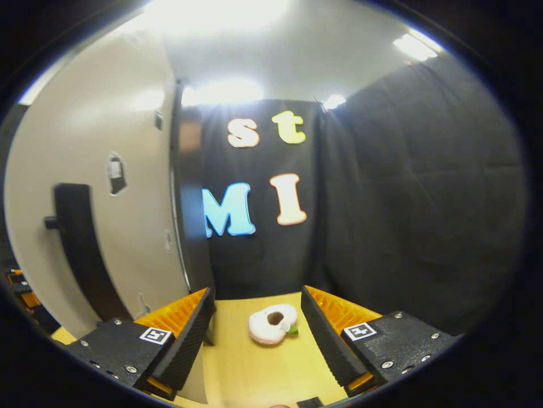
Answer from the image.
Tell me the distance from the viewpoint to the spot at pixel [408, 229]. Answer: about 589 mm
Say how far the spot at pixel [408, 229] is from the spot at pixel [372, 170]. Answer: about 371 mm
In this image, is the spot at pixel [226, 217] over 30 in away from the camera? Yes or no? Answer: yes
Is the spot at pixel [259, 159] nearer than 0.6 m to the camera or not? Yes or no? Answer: no
